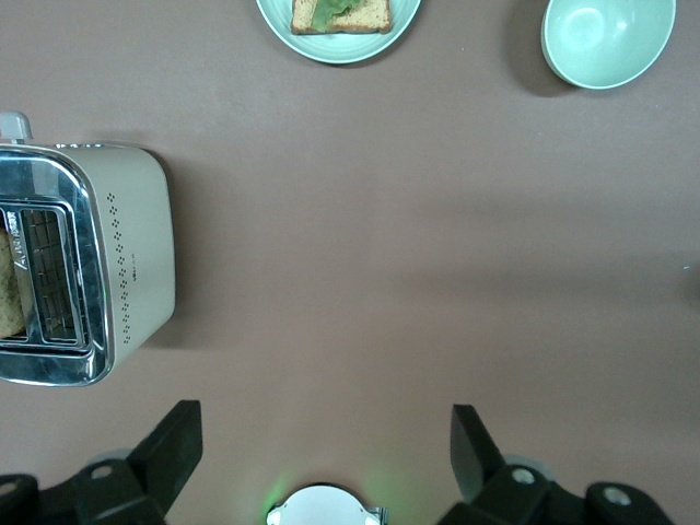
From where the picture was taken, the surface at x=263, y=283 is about 602 mm away.
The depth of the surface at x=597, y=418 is 647 mm.
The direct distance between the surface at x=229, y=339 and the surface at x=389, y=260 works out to 265 mm.
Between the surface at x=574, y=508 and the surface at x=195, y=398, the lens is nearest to the surface at x=574, y=508.
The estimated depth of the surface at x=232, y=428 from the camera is 670 mm.
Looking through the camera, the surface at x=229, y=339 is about 627 mm away.
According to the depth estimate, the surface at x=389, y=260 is 587 mm from the camera.
